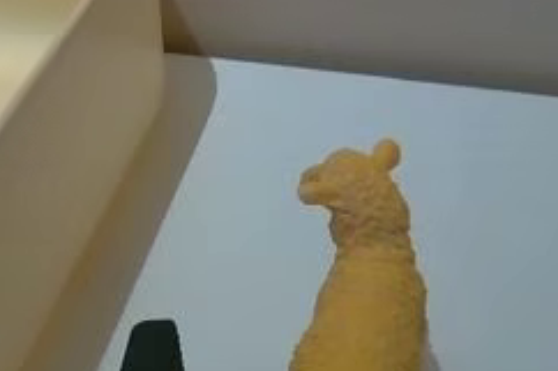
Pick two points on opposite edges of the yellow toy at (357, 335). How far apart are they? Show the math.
Actual size ≈ 2.6 cm
Opposite edges: (305, 328), (424, 345)
Apparent size = √((424 − 305)² + (345 − 328)²) = 120 px
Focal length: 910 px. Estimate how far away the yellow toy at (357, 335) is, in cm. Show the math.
Depth = focal length × actual size ÷ apparent size = 910 × 2.6 ÷ 120 = 19.7 cm
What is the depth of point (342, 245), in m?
0.21
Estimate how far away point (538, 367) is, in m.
0.25
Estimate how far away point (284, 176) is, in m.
0.30
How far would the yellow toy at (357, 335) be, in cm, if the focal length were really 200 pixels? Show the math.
Depth = focal length × actual size ÷ apparent size = 200 × 2.6 ÷ 120 = 4.3 cm
